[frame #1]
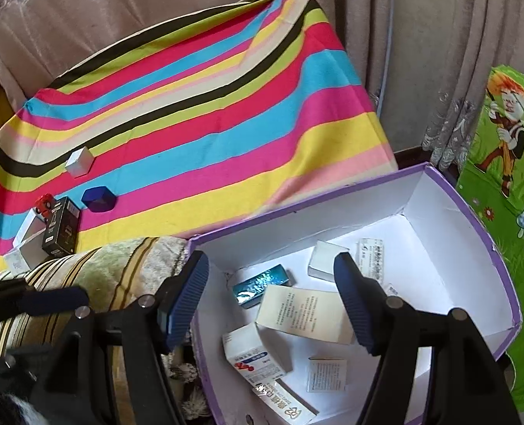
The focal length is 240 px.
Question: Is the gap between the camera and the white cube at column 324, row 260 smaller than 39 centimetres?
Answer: Yes.

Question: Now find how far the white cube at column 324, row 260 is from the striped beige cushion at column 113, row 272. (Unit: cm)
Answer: Approx. 23.0 centimetres.

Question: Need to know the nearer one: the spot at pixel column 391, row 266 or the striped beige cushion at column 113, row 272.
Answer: The striped beige cushion at column 113, row 272.

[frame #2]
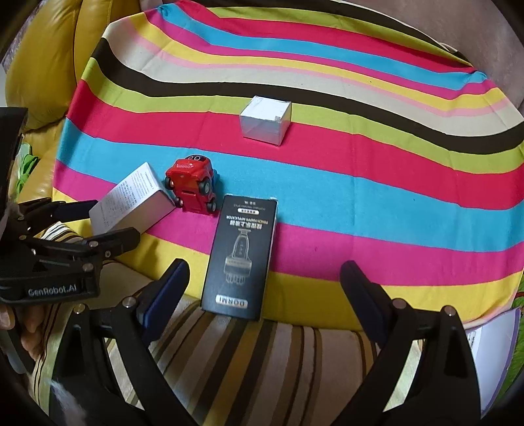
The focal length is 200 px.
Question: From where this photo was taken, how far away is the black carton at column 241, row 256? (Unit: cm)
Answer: Approx. 12.3 centimetres.

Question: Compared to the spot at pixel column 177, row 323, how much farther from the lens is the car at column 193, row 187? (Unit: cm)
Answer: Approx. 3.4 centimetres.

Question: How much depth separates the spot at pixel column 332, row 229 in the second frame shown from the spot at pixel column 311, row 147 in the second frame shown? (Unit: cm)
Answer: Approx. 4.2 centimetres.

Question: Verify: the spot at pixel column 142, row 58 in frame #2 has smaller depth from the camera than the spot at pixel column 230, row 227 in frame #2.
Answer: No.

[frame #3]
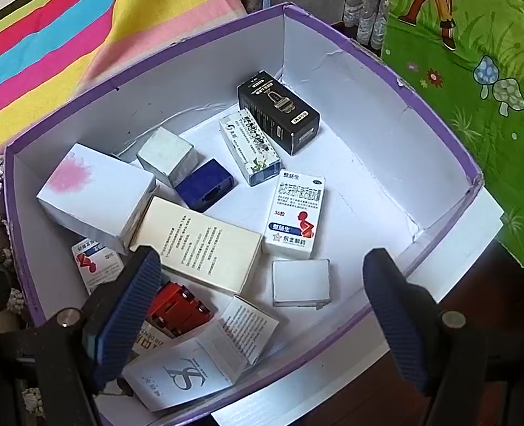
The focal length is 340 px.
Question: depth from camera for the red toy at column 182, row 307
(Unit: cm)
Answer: Approx. 24.5 centimetres.

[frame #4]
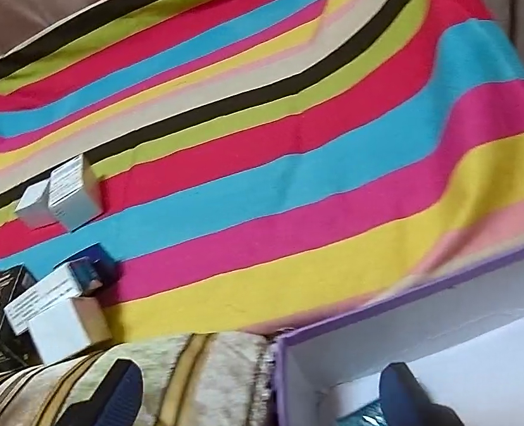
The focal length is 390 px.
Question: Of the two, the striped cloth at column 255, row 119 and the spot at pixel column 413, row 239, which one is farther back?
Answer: The striped cloth at column 255, row 119.

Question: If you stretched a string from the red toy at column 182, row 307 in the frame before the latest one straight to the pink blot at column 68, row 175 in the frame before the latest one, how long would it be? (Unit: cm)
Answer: Approx. 14.4 centimetres.

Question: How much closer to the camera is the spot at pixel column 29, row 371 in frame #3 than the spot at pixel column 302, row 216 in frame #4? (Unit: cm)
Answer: 21.9 centimetres.

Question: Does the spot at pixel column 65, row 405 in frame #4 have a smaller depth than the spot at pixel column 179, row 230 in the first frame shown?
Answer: Yes.

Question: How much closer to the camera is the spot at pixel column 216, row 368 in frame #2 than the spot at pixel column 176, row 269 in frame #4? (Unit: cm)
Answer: 19.6 centimetres.

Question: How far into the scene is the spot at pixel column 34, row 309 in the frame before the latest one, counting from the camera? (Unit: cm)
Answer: Approx. 17.3 centimetres.

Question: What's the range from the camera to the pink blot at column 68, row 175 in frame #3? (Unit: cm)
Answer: Approx. 25.1 centimetres.

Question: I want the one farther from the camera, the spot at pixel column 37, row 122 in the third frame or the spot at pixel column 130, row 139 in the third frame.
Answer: The spot at pixel column 130, row 139 in the third frame.

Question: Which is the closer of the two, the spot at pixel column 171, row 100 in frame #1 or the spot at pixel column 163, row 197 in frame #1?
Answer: The spot at pixel column 163, row 197 in frame #1.

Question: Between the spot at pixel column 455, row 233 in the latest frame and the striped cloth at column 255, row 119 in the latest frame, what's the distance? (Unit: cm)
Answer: Approx. 24.7 centimetres.

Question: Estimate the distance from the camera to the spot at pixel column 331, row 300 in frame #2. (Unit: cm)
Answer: Approx. 14.3 centimetres.

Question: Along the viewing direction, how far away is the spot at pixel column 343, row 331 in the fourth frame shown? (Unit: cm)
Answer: Approx. 22.2 centimetres.

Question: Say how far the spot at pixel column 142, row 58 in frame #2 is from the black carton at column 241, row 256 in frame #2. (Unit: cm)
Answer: Approx. 42.7 centimetres.

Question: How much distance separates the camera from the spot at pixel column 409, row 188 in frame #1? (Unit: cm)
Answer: Approx. 26.7 centimetres.

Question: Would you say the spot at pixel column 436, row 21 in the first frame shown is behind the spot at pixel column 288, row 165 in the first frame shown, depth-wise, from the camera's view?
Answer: Yes.

